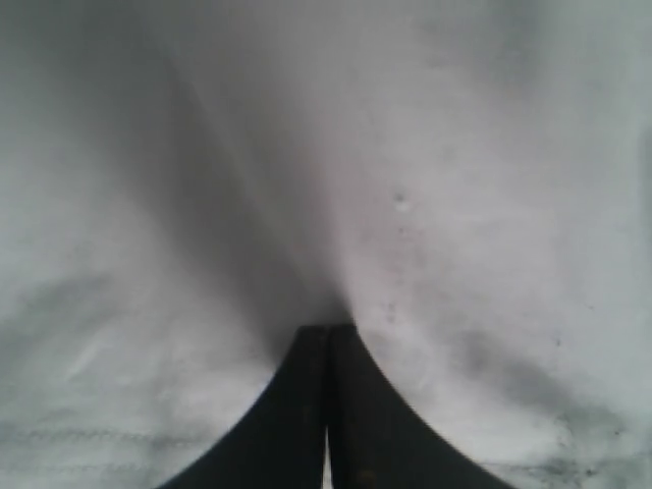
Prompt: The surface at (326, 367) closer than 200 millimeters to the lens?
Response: Yes

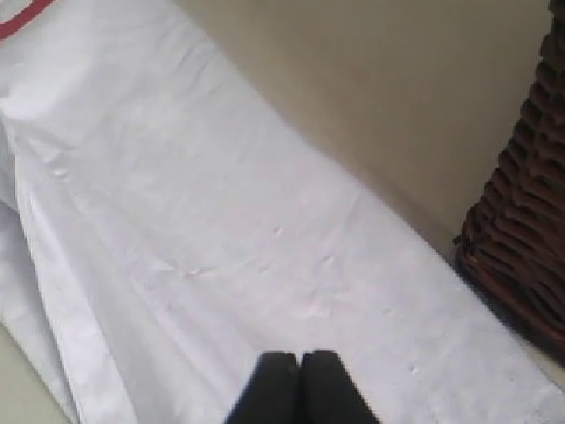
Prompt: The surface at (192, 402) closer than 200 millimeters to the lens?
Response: No

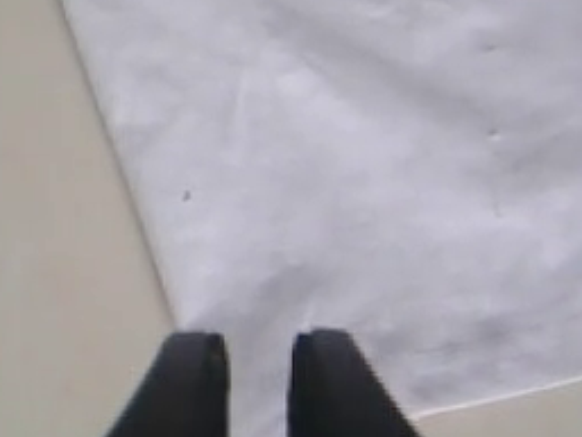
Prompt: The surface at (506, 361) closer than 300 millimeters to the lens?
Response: No

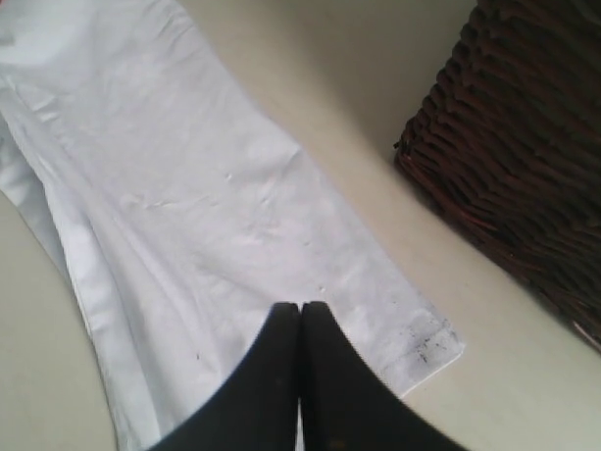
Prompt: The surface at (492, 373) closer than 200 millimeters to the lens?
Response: No

